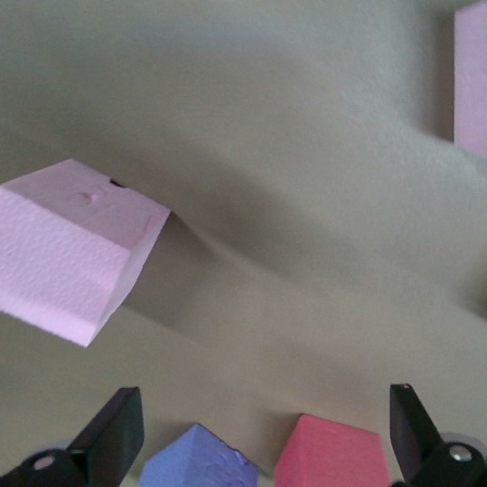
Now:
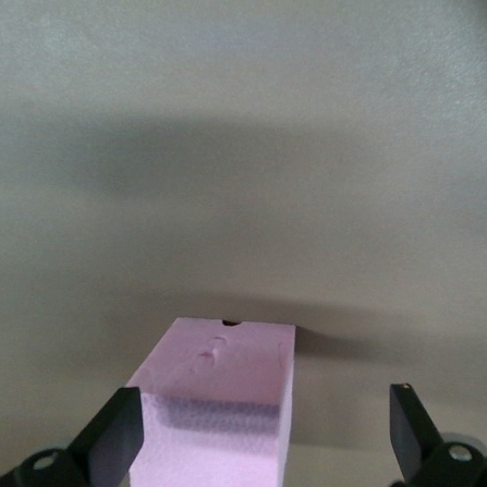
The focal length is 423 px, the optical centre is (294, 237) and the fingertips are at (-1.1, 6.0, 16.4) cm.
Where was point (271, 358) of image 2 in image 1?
[140, 221]
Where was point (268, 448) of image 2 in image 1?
[109, 275]
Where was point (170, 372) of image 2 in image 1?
[48, 192]
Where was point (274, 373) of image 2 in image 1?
[138, 230]
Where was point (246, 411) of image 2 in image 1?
[102, 244]
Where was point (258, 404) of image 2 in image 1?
[115, 244]
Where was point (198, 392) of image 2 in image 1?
[67, 215]
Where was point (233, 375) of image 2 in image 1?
[102, 217]
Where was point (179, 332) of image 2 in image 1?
[68, 170]
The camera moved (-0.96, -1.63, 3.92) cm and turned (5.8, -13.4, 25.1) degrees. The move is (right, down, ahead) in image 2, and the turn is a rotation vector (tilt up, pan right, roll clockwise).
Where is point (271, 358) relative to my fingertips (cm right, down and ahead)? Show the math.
Match in image 1: (140, 221)
Lens distortion: small
Corrected for the turn = (140, 221) rotated by (-5.8, 13.4, -25.1) degrees = (258, 306)
Disparity in y = 306 − 358 = -52 px
Pixels from centre = 306 − 237 = 69 px
Depth = (focal length × move down − pixels from centre × move ahead) ÷ disparity = (423 × (-1.63) − 69 × 3.92) ÷ (-52) = (-689.49 − 270.48) ÷ (-52) = -959.97 ÷ (-52) = 18.5 cm
Right of the camera = (x − centre x) × depth ÷ focal length = (271 − 294) × 18.5 ÷ 423 = -1.0 cm
Down from the camera = (y − centre y) × depth ÷ focal length = (358 − 237) × 18.5 ÷ 423 = 5.3 cm
From the fingertips = (right, down, depth) − fingertips = (-1.0, 5.3, 18.5) − (-1.1, 6.0, 16.4) = (0.1, -0.7, 2.1) cm
Between the fingers? no
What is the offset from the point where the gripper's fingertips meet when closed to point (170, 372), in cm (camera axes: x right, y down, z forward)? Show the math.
Match in image 1: (48, 192)
Lens distortion: small
Corrected for the turn = (48, 192) rotated by (-5.8, 13.4, -25.1) degrees = (175, 314)
Disparity in y = 314 − 372 = -58 px
Pixels from centre = 314 − 237 = 77 px
Depth = (focal length × move down − pixels from centre × move ahead) ÷ disparity = (423 × (-1.63) − 77 × 3.92) ÷ (-58) = (-689.49 − 301.84) ÷ (-58) = -991.33 ÷ (-58) = 17.1 cm
Right of the camera = (x − centre x) × depth ÷ focal length = (170 − 294) × 17.1 ÷ 423 = -5.0 cm
Down from the camera = (y − centre y) × depth ÷ focal length = (372 − 237) × 17.1 ÷ 423 = 5.5 cm
From the fingertips = (right, down, depth) − fingertips = (-5.0, 5.5, 17.1) − (-1.1, 6.0, 16.4) = (-3.9, -0.5, 0.7) cm
Between the fingers? maybe
